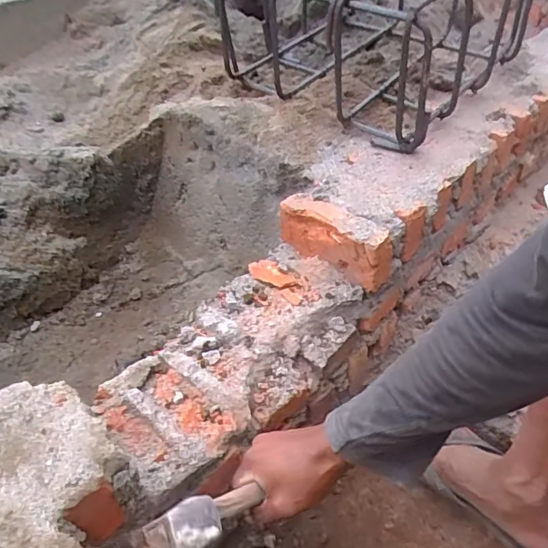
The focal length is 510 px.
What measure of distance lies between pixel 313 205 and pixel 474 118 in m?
0.34

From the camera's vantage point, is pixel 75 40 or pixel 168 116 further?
pixel 75 40

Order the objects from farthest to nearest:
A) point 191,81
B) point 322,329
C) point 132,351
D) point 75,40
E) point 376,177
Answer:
point 75,40
point 191,81
point 132,351
point 376,177
point 322,329

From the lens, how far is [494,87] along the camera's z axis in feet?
2.86

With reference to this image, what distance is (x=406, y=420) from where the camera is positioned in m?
0.42

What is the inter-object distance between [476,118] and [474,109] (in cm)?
2.6

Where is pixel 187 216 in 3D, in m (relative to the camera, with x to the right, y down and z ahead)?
(-0.161, -0.106, 0.946)

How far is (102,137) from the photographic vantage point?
3.015ft

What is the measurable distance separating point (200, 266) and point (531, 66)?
70.8cm

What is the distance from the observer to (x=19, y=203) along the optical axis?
2.821 feet

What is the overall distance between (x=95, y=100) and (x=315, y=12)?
46.9 cm

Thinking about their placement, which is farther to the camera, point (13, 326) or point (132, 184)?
point (132, 184)

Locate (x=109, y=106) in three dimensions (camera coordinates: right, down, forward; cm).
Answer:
(-31.2, -31.7, 96.5)

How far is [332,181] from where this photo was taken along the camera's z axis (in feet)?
2.30

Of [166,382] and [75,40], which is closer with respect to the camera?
[166,382]

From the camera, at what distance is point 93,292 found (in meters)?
0.94

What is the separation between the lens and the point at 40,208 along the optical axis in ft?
2.86

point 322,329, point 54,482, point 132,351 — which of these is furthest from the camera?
point 132,351

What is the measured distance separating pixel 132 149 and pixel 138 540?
67.6cm

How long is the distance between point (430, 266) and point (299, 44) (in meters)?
0.54

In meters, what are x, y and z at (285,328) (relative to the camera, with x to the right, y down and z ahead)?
(0.014, 0.065, 0.615)

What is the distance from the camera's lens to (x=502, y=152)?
798 millimetres

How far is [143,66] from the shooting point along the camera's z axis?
0.95 m
